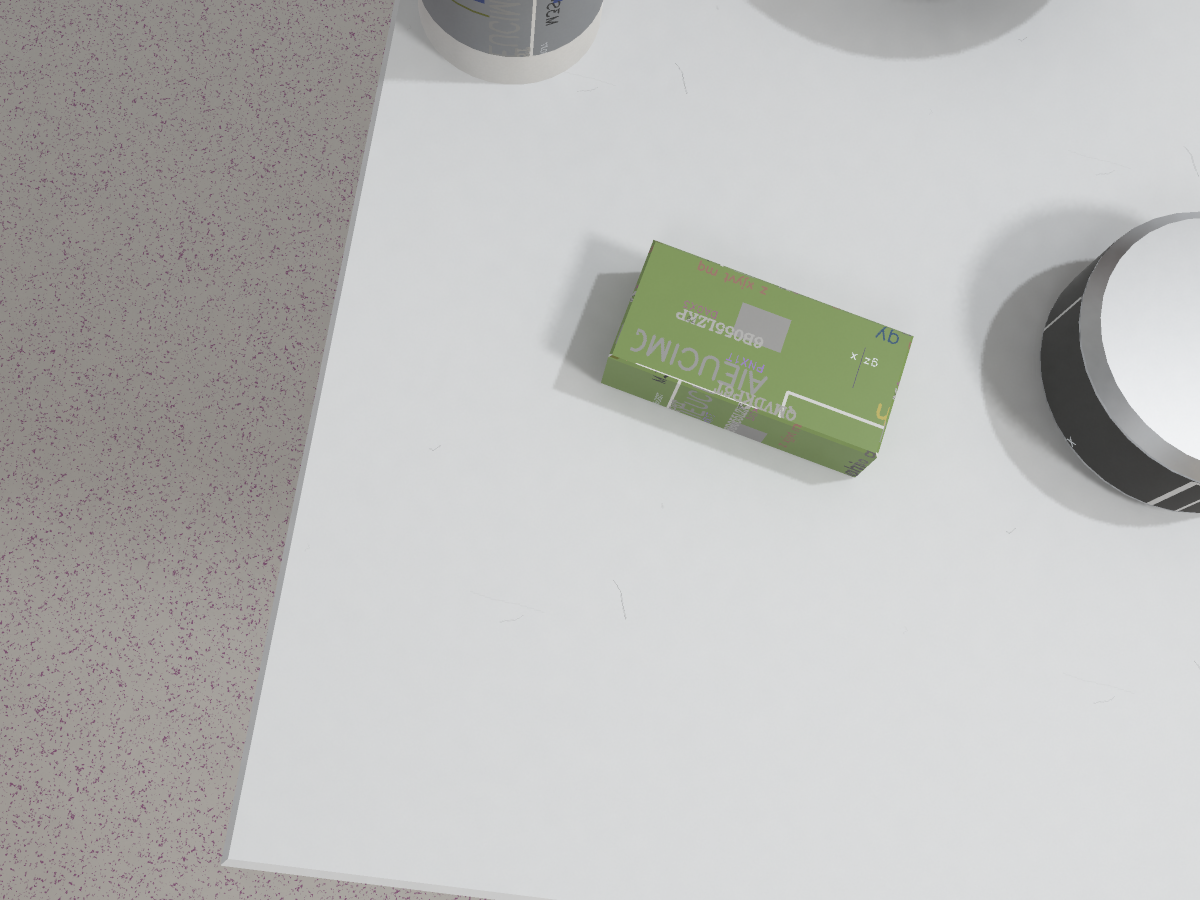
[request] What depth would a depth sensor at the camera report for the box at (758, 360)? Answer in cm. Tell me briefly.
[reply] Seen from the camera, the box at (758, 360) lies at a depth of 34.9 centimetres.
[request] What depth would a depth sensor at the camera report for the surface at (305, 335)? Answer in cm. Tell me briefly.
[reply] Seen from the camera, the surface at (305, 335) lies at a depth of 132.7 centimetres.
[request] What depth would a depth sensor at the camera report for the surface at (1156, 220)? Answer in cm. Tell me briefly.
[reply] Seen from the camera, the surface at (1156, 220) lies at a depth of 36.4 centimetres.
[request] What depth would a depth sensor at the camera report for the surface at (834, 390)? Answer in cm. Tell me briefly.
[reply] Seen from the camera, the surface at (834, 390) lies at a depth of 34.9 centimetres.
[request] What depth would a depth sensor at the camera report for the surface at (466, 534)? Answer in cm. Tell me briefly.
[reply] Seen from the camera, the surface at (466, 534) lies at a depth of 35.0 centimetres.
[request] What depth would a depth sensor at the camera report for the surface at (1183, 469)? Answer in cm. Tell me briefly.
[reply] Seen from the camera, the surface at (1183, 469) lies at a depth of 34.2 centimetres.
